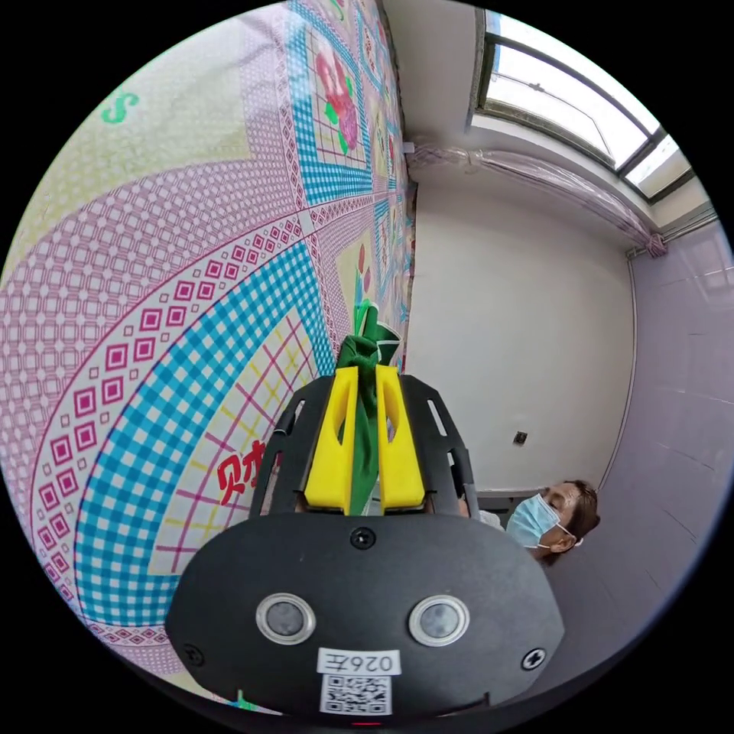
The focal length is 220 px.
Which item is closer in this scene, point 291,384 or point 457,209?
point 291,384

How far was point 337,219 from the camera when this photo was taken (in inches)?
8.57

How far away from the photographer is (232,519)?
0.335 ft

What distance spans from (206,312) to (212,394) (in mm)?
42

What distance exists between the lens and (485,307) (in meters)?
1.542

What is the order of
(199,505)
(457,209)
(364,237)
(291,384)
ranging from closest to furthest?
1. (199,505)
2. (291,384)
3. (364,237)
4. (457,209)

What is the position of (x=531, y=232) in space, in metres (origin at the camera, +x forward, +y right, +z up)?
(1.321, 1.424, 1.243)

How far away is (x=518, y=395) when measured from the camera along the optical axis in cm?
155.5

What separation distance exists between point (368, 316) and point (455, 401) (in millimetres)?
1484

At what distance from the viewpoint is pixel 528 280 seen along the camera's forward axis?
141.0cm

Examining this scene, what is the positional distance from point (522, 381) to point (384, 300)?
1527 millimetres

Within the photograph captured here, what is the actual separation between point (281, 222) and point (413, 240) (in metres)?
1.846

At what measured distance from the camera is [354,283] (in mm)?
322

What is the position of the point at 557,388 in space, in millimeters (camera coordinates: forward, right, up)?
(1453, 1641, -122)

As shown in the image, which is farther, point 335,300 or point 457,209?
point 457,209

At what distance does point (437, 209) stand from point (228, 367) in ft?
6.929

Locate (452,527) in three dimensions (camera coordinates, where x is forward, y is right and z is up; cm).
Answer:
(4.8, 2.3, -4.2)

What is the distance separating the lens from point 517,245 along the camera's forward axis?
1382 millimetres

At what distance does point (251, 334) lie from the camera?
4.73 inches

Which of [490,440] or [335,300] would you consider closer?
[335,300]

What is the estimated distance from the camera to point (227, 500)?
10.1 cm

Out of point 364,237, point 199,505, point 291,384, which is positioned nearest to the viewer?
point 199,505

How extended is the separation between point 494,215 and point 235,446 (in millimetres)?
2241
